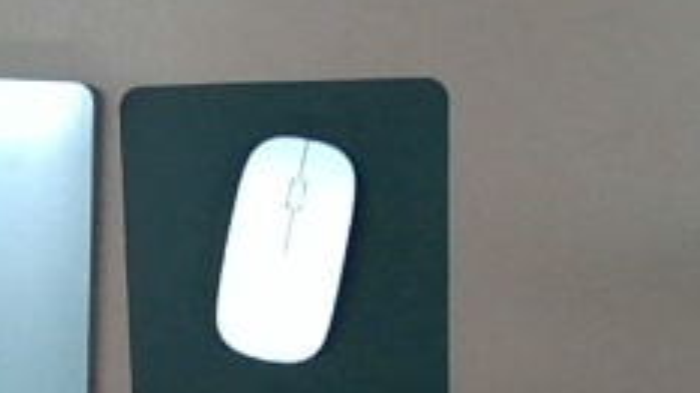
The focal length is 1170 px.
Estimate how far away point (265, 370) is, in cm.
60.4
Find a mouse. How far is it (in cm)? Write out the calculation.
Position in the image: (289, 235)
Edges: (263, 361), (308, 138)
Size in pixels = √((308 - 263)² + (361 - 138)²) = 227 px
Physical size ≈ 11.3 cm
Distance from the camera = focal length × physical size / size in pixels = 1170 × 11.3 / 227 = 58.2 cm
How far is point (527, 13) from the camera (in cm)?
56.5
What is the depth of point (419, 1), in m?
0.569
